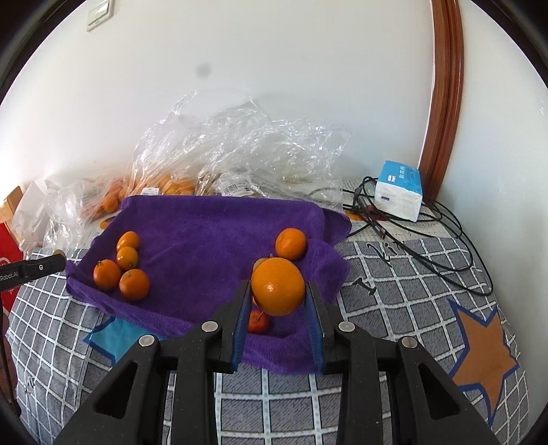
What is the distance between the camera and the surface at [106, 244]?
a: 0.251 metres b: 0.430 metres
a

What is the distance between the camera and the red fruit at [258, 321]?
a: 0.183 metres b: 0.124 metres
a

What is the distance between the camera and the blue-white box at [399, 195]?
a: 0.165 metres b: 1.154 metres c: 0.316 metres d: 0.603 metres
c

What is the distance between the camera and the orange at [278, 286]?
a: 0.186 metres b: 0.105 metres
b

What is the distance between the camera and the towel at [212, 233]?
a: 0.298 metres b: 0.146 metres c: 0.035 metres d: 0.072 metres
a

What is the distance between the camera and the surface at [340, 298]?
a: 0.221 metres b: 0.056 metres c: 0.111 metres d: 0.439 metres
a

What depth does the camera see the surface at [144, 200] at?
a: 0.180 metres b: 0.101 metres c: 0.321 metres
c

